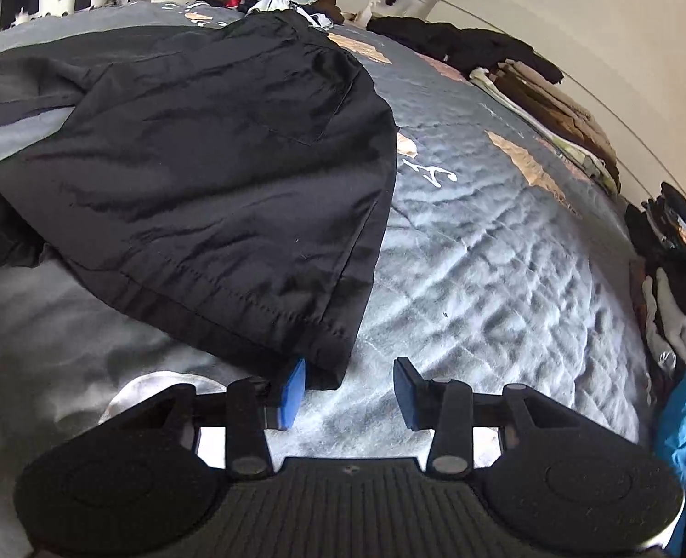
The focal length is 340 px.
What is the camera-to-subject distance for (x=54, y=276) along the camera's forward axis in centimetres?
13.1

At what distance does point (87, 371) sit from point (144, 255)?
0.202ft

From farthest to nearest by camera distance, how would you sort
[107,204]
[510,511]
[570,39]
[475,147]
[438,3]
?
[438,3] > [570,39] > [475,147] > [107,204] > [510,511]

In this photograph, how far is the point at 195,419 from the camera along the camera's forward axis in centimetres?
7.2

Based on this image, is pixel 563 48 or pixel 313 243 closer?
pixel 313 243

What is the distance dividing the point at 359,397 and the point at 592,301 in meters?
0.334

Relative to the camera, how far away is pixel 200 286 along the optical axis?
0.147 metres

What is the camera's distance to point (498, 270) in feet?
0.936

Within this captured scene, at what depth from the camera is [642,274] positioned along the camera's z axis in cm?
47.6

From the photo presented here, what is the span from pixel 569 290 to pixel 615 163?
3.960 ft

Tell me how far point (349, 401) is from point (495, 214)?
30.2cm

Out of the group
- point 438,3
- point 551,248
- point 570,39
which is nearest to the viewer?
point 551,248

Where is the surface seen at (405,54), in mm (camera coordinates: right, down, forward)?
(207, -755, 957)

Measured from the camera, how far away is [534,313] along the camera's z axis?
0.264 m

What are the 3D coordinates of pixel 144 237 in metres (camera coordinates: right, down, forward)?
(-0.098, -0.021, 0.148)

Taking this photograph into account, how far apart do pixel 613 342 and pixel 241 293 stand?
1.248 feet

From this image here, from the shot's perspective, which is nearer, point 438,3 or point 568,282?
point 568,282

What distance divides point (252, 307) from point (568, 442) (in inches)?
5.22

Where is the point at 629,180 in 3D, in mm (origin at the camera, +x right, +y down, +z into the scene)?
(1285, -452, 1090)

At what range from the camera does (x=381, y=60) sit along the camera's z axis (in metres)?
0.704

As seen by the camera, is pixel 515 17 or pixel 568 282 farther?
pixel 515 17

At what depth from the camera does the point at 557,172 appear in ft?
2.352

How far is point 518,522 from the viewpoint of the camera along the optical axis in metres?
0.038
